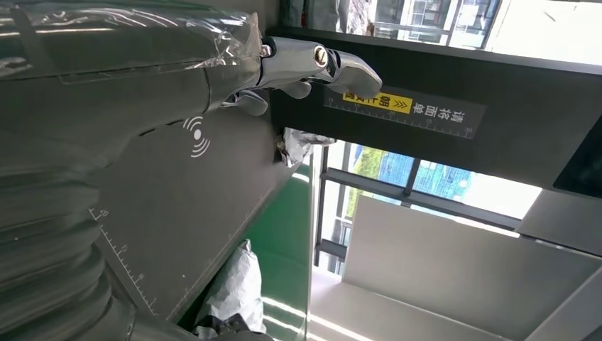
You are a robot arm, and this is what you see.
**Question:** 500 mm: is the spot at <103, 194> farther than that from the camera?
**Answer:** no

